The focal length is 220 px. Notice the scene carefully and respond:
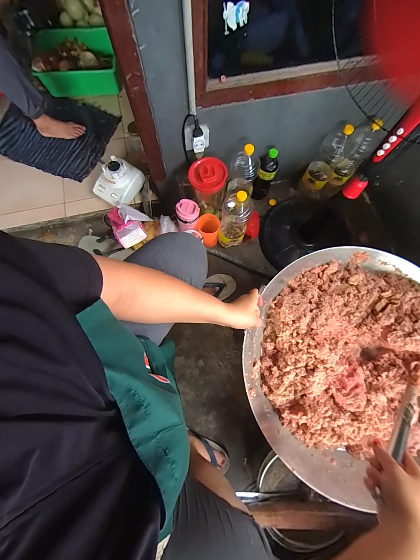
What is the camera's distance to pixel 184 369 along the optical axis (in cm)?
81.2

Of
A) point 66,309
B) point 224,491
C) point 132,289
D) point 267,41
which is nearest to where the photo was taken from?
point 66,309

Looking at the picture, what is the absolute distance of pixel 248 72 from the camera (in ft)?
1.919

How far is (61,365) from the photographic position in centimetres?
17.1

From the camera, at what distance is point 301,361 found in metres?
0.563

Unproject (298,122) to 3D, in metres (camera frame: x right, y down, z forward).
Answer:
(0.296, -0.523, 0.734)

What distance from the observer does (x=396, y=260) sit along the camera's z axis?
0.609m

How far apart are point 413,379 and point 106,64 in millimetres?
1531

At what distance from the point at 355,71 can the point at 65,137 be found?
3.580 ft

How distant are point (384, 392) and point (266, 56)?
0.894m

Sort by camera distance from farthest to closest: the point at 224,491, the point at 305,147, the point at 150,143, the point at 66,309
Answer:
the point at 305,147, the point at 150,143, the point at 224,491, the point at 66,309

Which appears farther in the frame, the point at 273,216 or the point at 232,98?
the point at 273,216

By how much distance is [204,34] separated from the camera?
0.480 metres

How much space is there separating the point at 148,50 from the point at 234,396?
980mm

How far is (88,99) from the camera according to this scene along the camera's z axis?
1016 millimetres

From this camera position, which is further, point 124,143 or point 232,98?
point 124,143

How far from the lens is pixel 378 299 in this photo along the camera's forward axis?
589 millimetres

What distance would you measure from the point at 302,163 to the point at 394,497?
101.6 cm

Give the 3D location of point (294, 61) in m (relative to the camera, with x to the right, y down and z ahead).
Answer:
(0.224, -0.581, 0.587)

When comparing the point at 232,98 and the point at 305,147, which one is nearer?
the point at 232,98

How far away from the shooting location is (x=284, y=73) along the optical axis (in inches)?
23.43

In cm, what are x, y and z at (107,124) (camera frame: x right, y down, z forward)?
(-46.2, -69.8, 99.0)

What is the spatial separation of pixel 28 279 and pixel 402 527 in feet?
1.683
